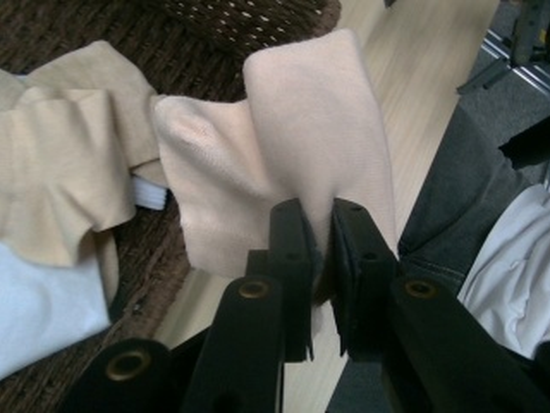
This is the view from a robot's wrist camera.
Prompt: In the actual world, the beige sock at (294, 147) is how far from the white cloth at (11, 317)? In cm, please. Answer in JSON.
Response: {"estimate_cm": 20.7}

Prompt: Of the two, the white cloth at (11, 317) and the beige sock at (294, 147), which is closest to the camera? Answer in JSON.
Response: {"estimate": "beige sock"}

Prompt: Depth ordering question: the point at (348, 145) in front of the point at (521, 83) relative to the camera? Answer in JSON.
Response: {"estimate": true}

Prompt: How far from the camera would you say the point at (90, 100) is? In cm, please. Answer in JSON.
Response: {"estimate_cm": 22.5}

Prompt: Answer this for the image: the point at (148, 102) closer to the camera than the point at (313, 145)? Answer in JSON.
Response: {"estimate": false}

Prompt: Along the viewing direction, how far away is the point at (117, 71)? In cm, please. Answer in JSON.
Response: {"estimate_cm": 24.1}

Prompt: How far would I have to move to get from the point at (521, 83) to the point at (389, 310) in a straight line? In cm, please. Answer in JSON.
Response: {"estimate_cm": 147.0}

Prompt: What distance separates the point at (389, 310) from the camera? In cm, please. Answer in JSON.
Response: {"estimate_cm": 7.1}

